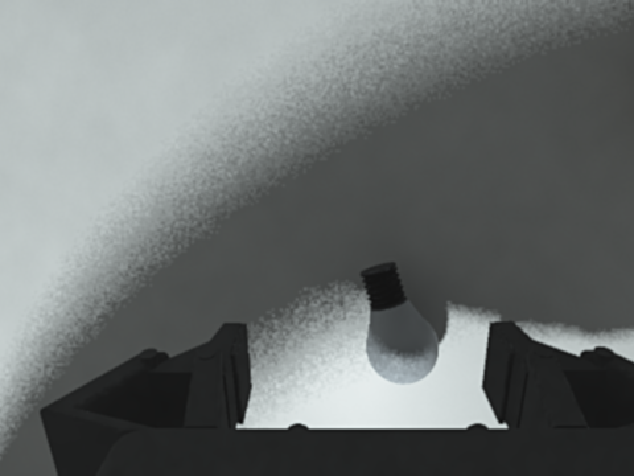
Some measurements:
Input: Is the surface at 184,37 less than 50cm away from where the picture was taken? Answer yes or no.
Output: yes
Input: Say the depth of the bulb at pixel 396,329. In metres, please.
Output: 0.157m
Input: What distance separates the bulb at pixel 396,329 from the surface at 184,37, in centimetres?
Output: 14.2cm
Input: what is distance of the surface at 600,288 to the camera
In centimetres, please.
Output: 15.8cm
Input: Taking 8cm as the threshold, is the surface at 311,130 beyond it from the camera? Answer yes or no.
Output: yes
